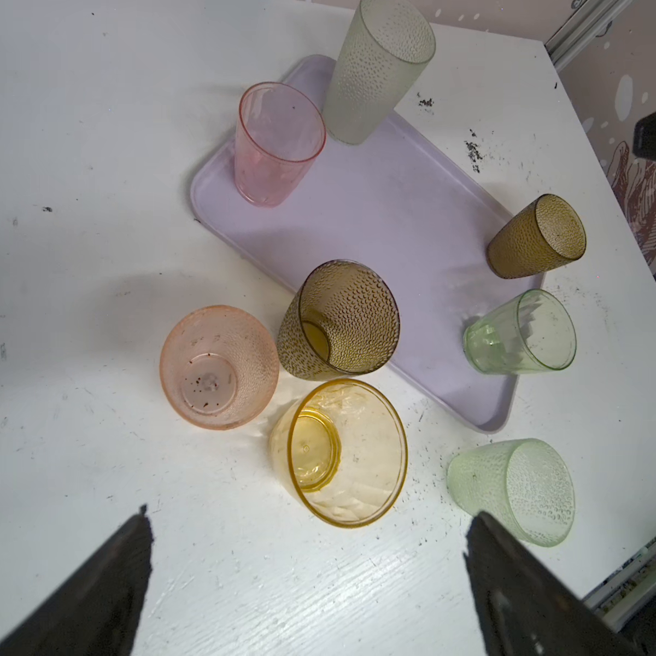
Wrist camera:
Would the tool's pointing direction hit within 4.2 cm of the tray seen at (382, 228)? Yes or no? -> no
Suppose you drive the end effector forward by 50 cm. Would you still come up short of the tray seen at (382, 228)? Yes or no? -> no
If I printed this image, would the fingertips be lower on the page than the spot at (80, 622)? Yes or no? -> no
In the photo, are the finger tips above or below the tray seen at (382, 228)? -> below
